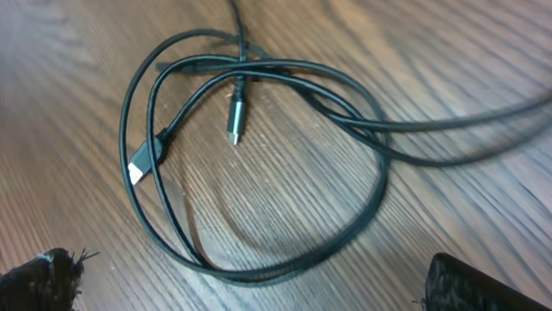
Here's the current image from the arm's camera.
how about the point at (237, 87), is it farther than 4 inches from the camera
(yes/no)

Yes.

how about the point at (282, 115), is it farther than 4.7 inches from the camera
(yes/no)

Yes.

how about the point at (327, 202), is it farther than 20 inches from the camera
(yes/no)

No.

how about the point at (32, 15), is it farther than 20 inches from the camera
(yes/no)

No.

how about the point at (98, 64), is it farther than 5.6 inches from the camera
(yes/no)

Yes.

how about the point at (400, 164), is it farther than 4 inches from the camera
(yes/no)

Yes.

